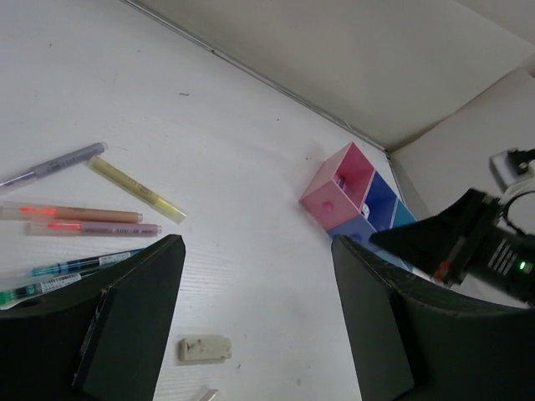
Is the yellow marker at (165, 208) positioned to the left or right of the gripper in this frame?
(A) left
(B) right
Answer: (A) left
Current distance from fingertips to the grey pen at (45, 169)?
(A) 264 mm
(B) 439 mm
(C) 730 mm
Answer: (A) 264 mm
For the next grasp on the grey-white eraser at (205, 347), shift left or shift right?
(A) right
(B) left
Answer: (B) left
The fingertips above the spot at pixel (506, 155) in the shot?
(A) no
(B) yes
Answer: (A) no
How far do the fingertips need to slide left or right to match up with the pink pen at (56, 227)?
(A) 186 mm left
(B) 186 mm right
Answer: (A) 186 mm left
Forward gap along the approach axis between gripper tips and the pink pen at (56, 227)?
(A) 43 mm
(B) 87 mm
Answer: (B) 87 mm
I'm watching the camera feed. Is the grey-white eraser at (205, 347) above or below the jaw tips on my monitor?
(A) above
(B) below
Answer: (B) below
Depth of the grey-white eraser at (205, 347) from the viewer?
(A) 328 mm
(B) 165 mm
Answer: (A) 328 mm
